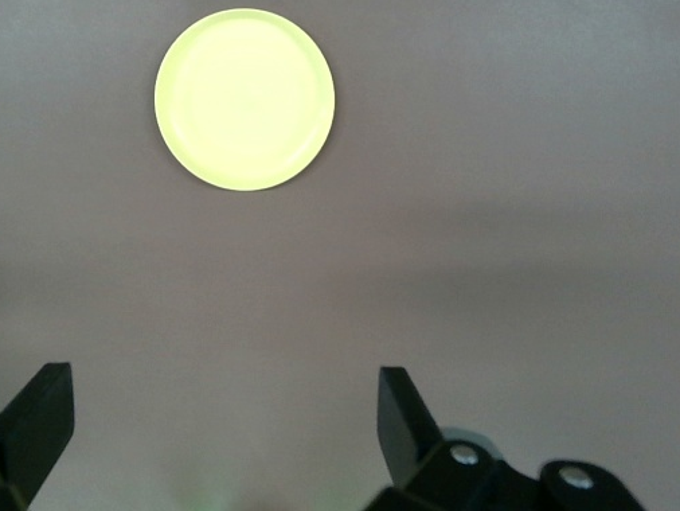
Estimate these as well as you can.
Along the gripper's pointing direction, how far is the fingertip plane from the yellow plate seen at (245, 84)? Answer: 39.3 centimeters
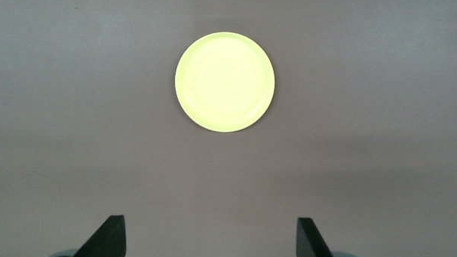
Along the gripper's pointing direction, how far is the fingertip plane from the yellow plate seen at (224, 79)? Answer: 40.0 centimeters
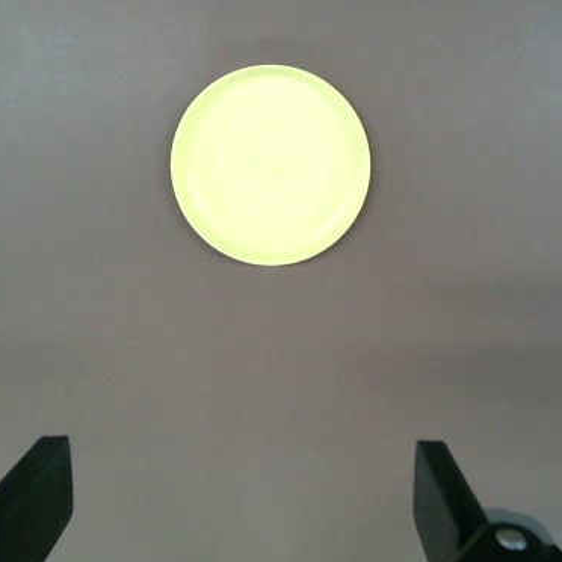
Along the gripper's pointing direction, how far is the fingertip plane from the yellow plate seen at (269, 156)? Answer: 39.9 centimeters
